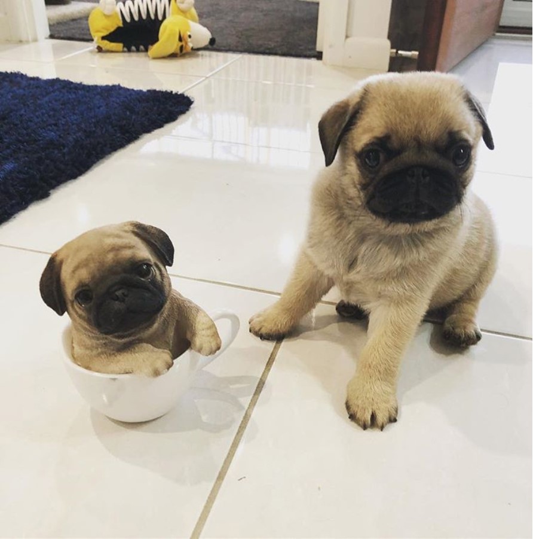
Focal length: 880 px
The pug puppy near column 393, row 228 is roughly 133 mm across.
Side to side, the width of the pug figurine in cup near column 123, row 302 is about 110 mm.
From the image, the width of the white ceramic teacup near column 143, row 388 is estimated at 105 mm.
